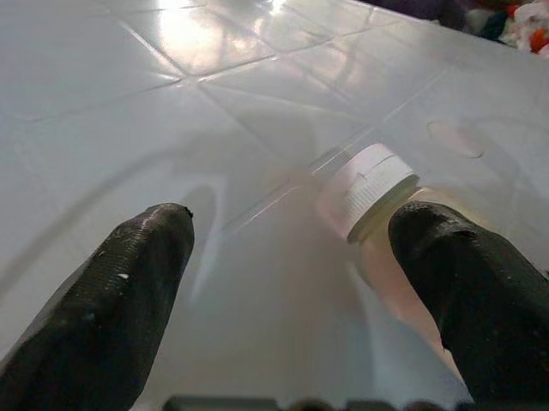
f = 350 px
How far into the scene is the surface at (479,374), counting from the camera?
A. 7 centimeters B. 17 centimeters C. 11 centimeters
A. 7 centimeters
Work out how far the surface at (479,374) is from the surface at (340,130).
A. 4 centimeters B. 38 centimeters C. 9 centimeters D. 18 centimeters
D. 18 centimeters
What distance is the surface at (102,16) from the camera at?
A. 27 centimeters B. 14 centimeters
A. 27 centimeters
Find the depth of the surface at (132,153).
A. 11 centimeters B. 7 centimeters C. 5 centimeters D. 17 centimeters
D. 17 centimeters
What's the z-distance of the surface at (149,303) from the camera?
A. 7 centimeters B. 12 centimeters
A. 7 centimeters
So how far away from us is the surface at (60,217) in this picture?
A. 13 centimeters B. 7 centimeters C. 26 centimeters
A. 13 centimeters
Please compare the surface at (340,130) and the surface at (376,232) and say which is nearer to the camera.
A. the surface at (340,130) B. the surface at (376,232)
B. the surface at (376,232)
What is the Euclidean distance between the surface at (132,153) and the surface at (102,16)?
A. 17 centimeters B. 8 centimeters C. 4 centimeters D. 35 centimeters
A. 17 centimeters
